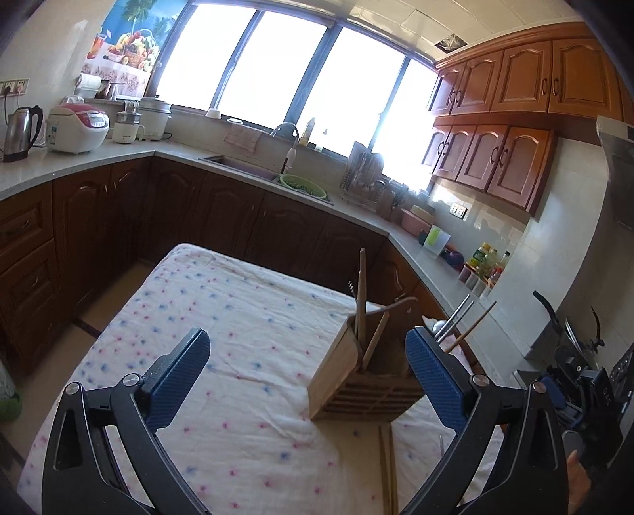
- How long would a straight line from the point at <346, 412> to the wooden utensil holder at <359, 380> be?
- The distance from the point at <346, 412> to the wooden utensil holder at <359, 380> is 78mm.
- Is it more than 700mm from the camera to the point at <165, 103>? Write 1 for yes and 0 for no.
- 1
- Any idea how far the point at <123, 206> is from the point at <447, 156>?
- The distance from the point at <123, 206> to the point at <447, 156> is 1992mm.
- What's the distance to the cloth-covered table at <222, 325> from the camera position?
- The cloth-covered table at <222, 325> lies at roughly 370mm from the camera.
